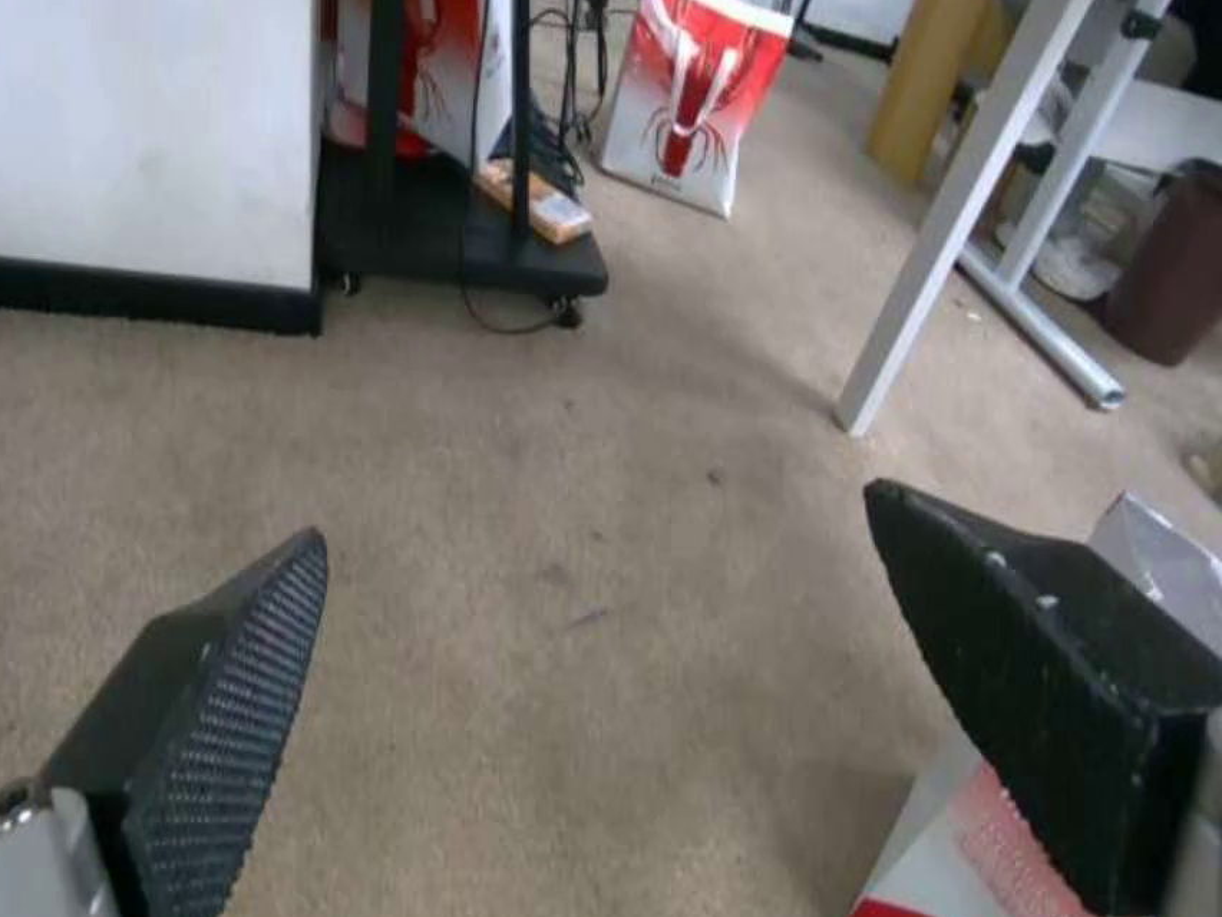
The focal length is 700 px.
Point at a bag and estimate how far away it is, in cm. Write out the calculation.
Location: (703, 55)
Edges: (621, 64), (755, 111)
Apparent size = sqrt((755 - 621)^2 + (111 - 64)^2) = 142 px
Physical size ≈ 27.0 cm
Depth = focal length * physical size / apparent size = 700 * 27.0 / 142 = 133.1 cm
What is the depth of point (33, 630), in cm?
56.8
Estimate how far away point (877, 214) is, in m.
1.738
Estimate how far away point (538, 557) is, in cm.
74.9
